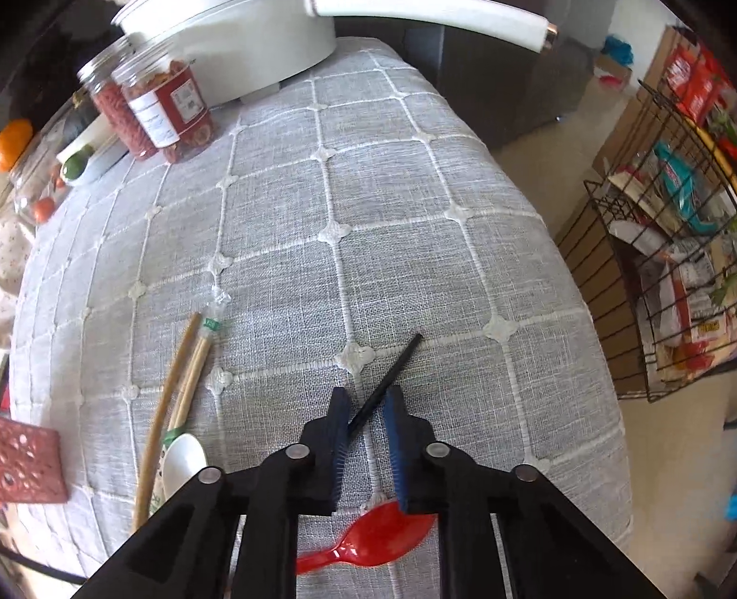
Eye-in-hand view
Question: How far does the point at 552,206 lie from the point of view of this shot (inches)? Format: JSON
Answer: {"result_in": 21.0}

Question: How far off is the point at 481,336 from whoever took this picture (inches)? Format: JSON
Answer: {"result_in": 5.1}

Question: How far does the camera sit from the point at 380,358 (inches)? Format: JSON
Answer: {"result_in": 5.1}

Question: How far does the point at 196,245 lie from the point of view of this shot (inches)? Format: JSON
Answer: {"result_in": 6.4}

